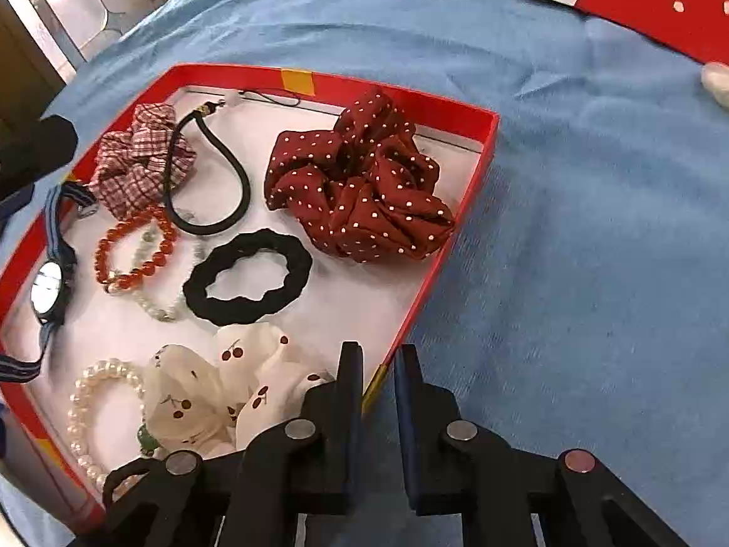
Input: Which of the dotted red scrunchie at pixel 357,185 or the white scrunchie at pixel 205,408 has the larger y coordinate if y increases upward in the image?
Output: the dotted red scrunchie
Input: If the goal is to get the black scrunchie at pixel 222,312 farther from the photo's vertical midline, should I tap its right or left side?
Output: right
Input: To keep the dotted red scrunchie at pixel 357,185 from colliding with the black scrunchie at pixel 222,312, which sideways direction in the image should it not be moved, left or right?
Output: left
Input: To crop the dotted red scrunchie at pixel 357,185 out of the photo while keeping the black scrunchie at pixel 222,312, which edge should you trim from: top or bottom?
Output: top
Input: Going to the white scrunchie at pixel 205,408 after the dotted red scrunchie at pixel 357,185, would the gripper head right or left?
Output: left
